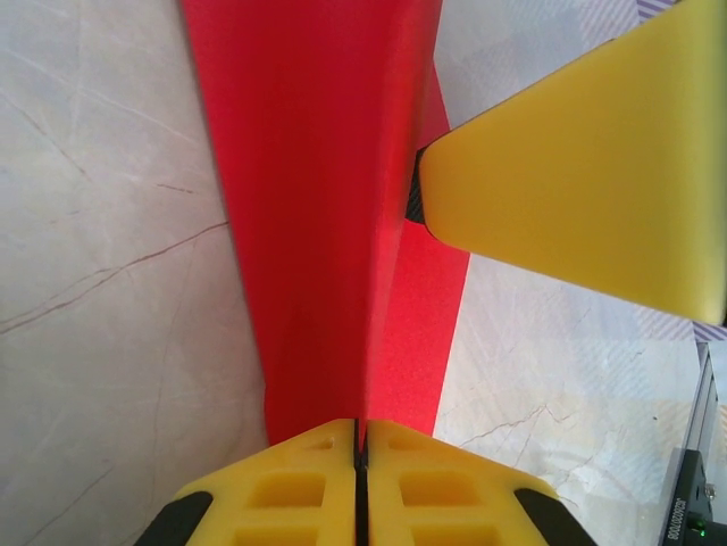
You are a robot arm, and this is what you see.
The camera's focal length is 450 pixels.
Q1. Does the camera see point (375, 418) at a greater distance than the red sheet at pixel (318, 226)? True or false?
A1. True

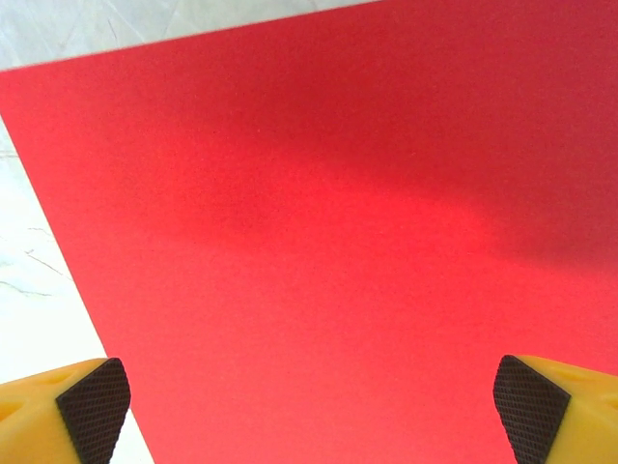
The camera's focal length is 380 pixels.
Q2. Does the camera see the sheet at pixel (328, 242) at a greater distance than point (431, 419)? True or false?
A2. False

